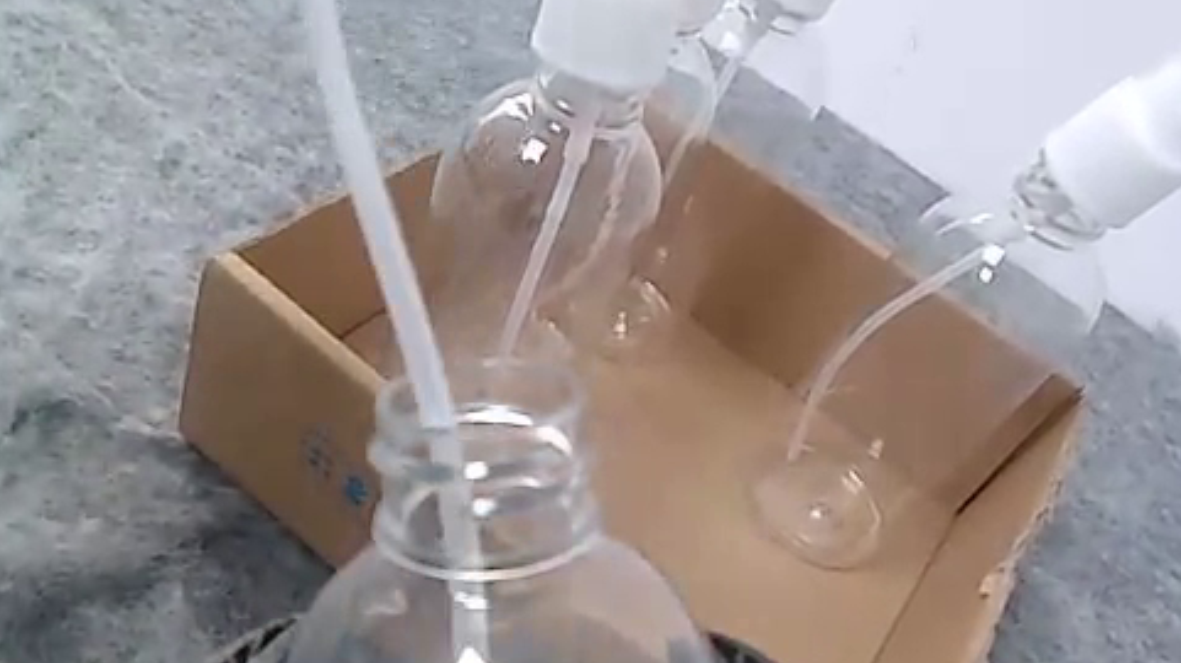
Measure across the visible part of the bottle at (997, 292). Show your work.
True size ≈ 13.7 cm
Edges: (799, 553), (1178, 55)
Size in the image = √((1178 - 799)² + (553 - 55)²) = 626 px
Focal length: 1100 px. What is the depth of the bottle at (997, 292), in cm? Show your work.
Depth = focal length · true size / size in the image = 1100 · 13.7 / 626 = 24.1 cm
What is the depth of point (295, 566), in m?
0.235
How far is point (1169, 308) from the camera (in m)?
0.426
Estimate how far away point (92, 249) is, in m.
0.277
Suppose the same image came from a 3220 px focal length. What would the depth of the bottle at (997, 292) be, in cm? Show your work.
Depth = focal length · true size / size in the image = 3220 · 13.7 / 626 = 70.5 cm
